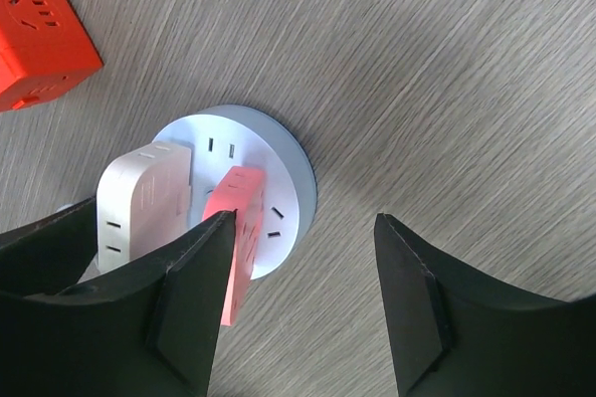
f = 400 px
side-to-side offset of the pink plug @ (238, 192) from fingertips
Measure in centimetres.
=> 2.8 cm left
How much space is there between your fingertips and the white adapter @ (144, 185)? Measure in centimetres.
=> 7.2 cm
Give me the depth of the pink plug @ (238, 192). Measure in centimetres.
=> 16.7 cm
